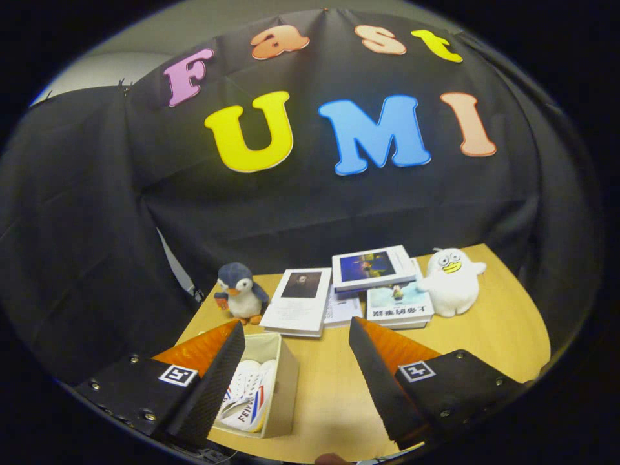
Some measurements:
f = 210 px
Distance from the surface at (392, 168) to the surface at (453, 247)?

Roughly 494 mm.

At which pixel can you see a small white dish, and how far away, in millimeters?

I'd need a view that shows the small white dish, and this one doesn't.

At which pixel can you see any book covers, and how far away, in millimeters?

(303, 298), 586 mm

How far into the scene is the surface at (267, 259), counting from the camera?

Roughly 932 mm.

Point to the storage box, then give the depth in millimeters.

(283, 382), 302 mm

